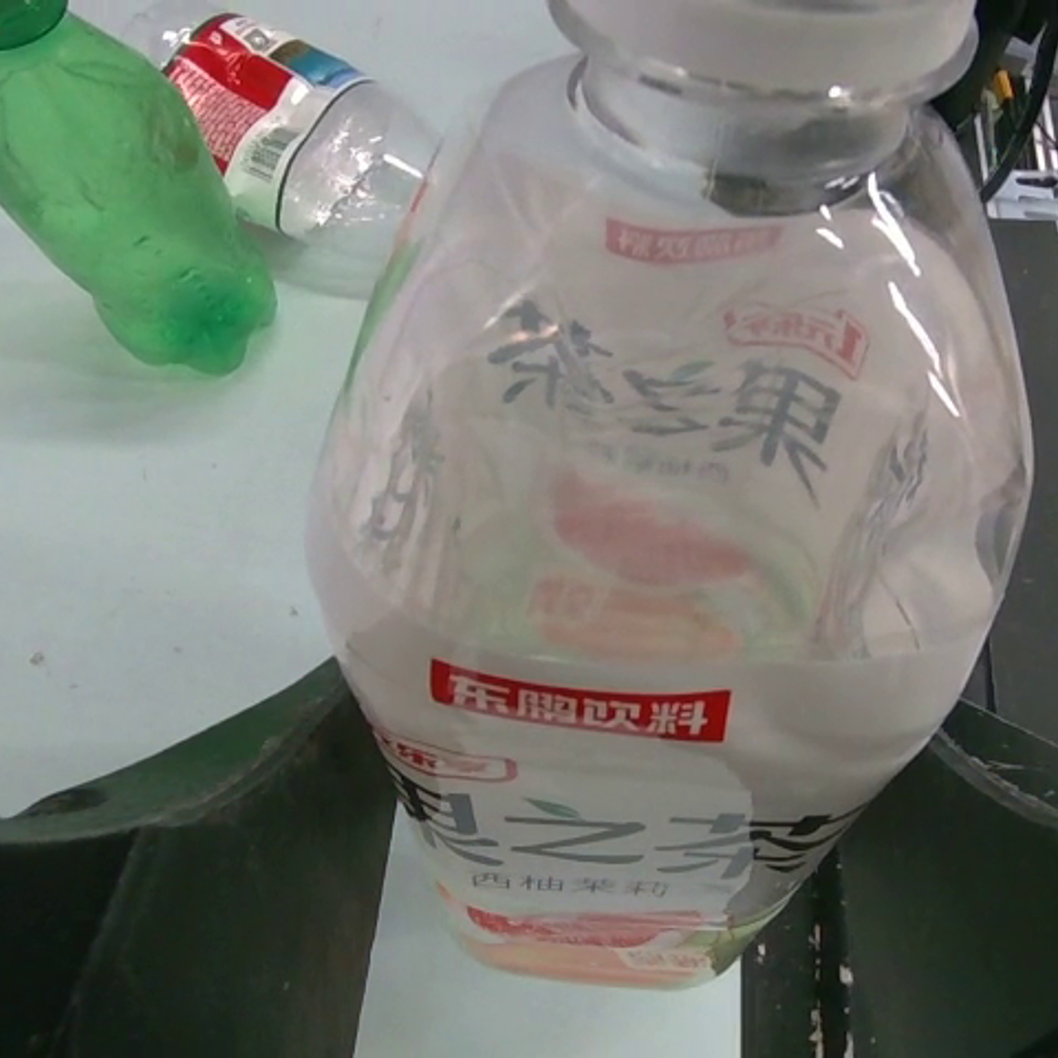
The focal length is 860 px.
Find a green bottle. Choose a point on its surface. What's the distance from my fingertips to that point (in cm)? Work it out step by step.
Where the fingertips would meet: at (618, 638), depth ≈ 14.9 cm
Green bottle: at (89, 153), depth ≈ 23.7 cm
Ahead = object depth - fingertip depth = 23.7 - 14.9 = 8.8 cm
Right of the fingertips ≈ -14.8 cm
Down from the fingertips ≈ -12.4 cm
Straight-line distance = sqrt(ahead^2 + right^2 + down^2) = sqrt(8.8^2 + (-14.8)^2 + (-12.4)^2) = 21.2 cm
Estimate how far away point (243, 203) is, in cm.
33.3
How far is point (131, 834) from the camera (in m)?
0.063
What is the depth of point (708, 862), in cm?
11.0
